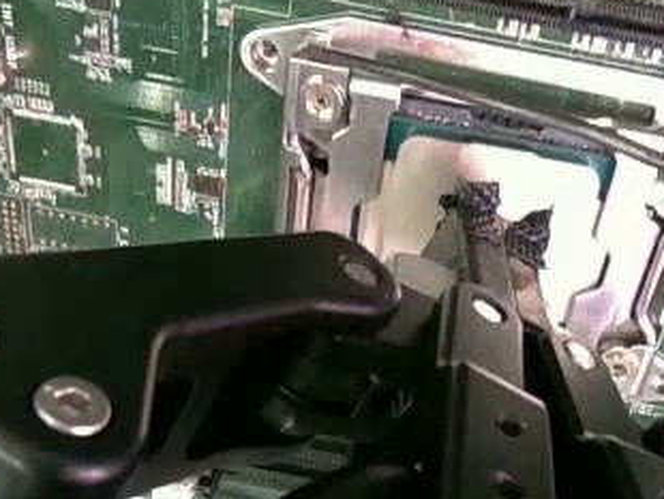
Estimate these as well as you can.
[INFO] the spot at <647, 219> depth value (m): 0.16
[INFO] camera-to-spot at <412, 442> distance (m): 0.10
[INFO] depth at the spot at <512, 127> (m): 0.16
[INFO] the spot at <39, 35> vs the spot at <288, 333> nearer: spot at <288, 333>
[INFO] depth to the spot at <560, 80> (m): 0.15
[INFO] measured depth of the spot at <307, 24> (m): 0.16
